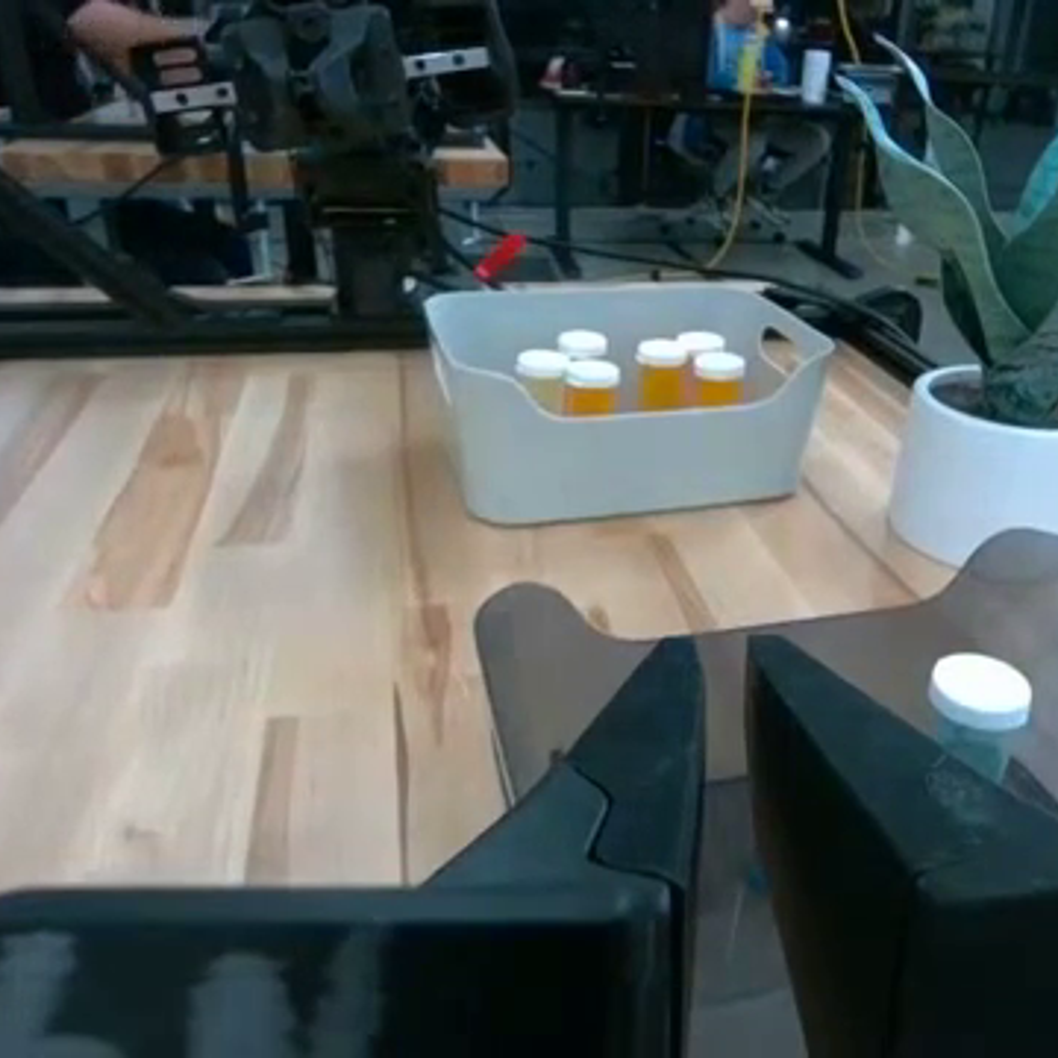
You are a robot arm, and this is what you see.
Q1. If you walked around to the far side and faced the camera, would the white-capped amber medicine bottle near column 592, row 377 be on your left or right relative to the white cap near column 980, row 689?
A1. right

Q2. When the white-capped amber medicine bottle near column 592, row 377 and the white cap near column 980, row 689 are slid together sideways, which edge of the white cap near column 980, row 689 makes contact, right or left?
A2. left

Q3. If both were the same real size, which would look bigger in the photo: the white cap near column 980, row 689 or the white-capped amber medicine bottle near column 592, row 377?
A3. the white cap

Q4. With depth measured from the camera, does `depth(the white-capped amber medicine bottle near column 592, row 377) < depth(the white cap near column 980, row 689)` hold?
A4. no

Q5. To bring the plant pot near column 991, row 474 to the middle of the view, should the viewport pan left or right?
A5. right

